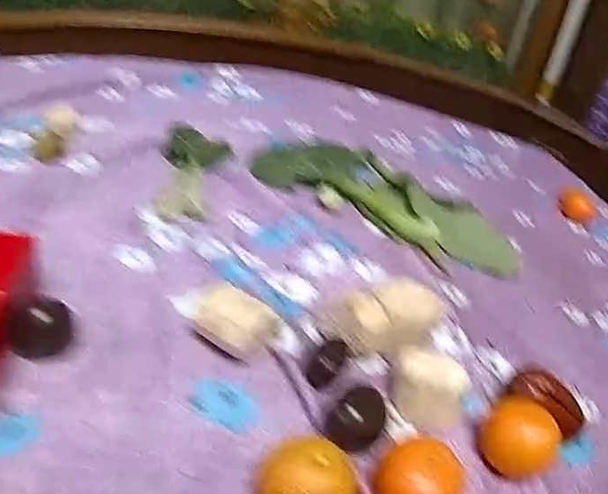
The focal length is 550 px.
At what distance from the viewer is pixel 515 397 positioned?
23.1cm

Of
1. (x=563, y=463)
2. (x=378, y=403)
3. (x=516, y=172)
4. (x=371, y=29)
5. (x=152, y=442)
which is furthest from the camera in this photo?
(x=371, y=29)

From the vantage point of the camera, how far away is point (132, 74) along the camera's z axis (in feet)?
1.892

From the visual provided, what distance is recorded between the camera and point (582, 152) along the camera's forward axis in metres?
1.458

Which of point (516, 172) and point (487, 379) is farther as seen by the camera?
point (516, 172)

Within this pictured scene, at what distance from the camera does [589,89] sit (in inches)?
59.39

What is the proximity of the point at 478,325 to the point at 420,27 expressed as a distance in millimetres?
1301

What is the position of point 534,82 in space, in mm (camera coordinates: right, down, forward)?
(663, -519, 1462)

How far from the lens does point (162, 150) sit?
415 millimetres

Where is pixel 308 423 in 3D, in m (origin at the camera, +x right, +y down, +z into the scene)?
(0.002, 0.070, 0.211)

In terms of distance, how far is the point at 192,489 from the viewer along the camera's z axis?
0.561ft

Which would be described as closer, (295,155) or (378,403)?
(378,403)

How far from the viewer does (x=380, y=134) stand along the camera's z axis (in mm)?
607

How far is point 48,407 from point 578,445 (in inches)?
9.88

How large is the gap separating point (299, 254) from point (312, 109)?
0.342 metres

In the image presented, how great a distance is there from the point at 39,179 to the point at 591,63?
65.87 inches

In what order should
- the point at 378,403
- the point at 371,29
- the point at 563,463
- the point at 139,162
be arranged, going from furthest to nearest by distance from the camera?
the point at 371,29 > the point at 139,162 > the point at 563,463 > the point at 378,403

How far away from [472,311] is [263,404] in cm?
16.4

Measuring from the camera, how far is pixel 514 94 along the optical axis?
148.1 centimetres

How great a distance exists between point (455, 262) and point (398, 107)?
0.413 meters

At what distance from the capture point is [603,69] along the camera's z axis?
1461 mm

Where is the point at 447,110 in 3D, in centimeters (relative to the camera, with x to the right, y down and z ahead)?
(39.1, -39.3, 145.2)

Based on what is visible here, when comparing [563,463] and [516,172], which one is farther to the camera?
[516,172]
